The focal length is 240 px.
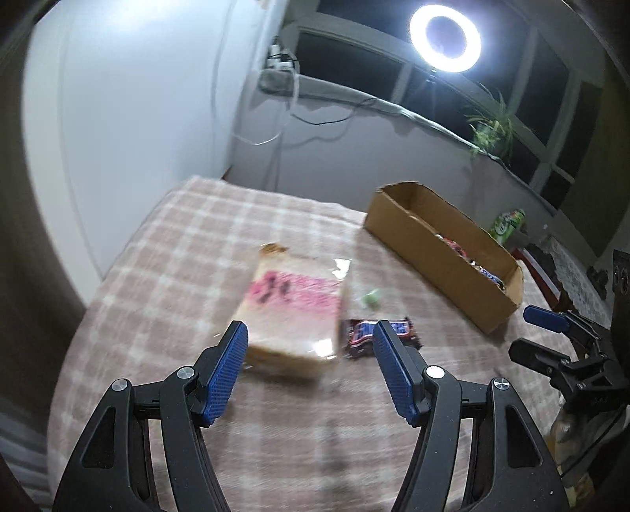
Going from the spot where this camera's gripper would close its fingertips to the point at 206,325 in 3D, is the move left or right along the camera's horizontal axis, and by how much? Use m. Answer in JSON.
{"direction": "left", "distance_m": 0.085}

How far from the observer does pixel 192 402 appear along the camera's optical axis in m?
0.063

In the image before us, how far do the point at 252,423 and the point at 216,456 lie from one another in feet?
0.119

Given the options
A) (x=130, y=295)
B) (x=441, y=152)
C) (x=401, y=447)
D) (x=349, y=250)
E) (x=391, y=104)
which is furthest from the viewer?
(x=441, y=152)

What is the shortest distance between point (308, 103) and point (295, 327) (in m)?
0.668

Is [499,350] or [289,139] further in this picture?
[289,139]

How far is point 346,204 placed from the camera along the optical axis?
82.5cm

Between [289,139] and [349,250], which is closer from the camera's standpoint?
[349,250]

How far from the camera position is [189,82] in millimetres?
253

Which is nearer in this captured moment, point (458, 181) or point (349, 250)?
point (349, 250)

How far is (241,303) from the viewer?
17.2 centimetres

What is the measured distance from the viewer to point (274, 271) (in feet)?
0.655

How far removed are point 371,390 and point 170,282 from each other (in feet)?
0.662

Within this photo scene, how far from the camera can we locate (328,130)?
25.87 inches

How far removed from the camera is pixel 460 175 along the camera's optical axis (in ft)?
2.416

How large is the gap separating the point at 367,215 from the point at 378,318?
6.52 inches

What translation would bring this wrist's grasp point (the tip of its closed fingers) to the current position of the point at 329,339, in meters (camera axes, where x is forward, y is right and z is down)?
(0.035, 0.014, 0.020)

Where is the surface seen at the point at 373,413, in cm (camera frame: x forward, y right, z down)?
(15.9, 5.0, 11.9)

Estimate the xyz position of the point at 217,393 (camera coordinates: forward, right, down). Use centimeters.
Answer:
(7.2, -3.3, 4.7)

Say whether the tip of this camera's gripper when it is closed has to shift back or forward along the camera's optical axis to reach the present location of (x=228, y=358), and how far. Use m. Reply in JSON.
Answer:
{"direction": "back", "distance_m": 0.041}

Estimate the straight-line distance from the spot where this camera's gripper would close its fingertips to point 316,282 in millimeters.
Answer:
71

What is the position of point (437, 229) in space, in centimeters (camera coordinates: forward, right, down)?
(41.7, 24.5, -6.2)

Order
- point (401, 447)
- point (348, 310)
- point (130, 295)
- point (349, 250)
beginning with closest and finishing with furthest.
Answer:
1. point (401, 447)
2. point (130, 295)
3. point (348, 310)
4. point (349, 250)

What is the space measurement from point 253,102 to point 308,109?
6.43 inches

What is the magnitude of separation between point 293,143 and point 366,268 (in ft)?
1.825

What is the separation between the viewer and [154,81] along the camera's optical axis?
17.3 cm

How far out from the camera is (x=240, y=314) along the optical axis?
0.164m
